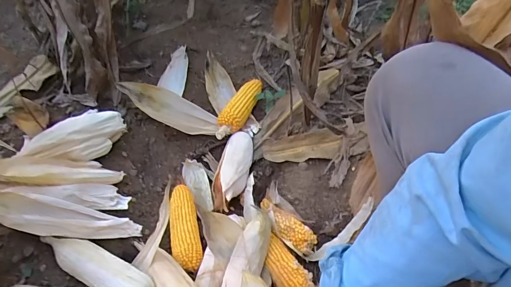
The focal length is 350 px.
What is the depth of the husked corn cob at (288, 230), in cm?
67.5
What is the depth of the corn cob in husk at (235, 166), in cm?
75.9
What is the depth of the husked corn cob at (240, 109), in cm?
88.0
